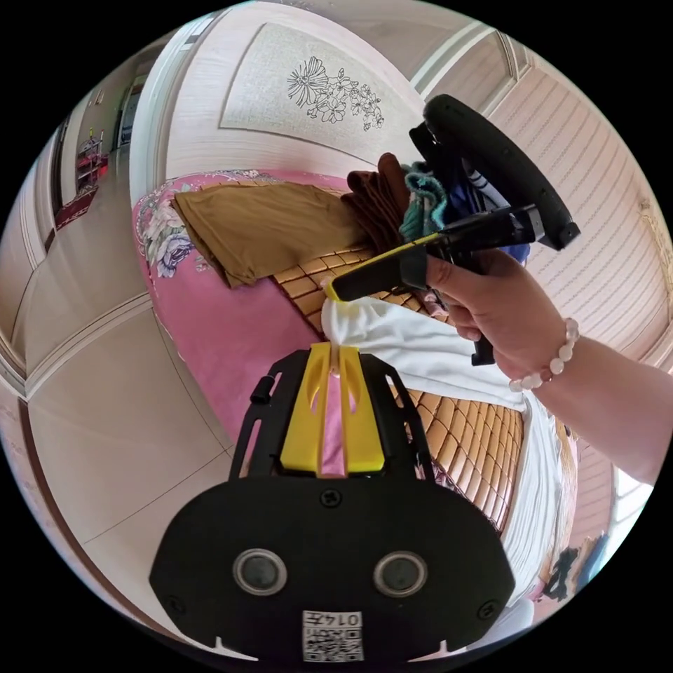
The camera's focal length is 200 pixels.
What's the distance to the spot at pixel (x=420, y=223) from the camera position? In cm, please.
25.0 cm.
Please tell me the depth of the spot at pixel (x=264, y=367) as seen from the camera. In cm, please.
17.3 cm.
Measure the straight-line distance from the spot at pixel (x=169, y=267) to the spot at pixel (x=372, y=318). In cm, please.
26.5 cm.
